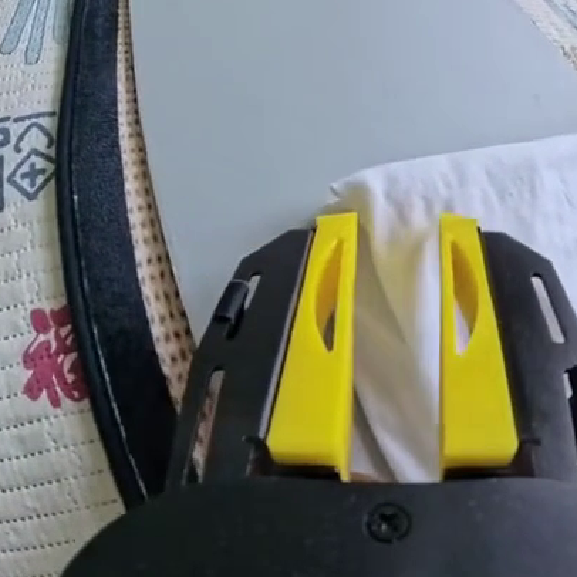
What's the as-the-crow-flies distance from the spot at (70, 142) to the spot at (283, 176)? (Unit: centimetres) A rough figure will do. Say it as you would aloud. seventeen centimetres
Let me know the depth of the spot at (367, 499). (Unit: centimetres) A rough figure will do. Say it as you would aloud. six centimetres
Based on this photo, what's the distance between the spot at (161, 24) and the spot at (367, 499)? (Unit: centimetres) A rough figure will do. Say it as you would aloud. forty-one centimetres
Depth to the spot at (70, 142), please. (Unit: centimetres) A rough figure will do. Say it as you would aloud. twenty-eight centimetres
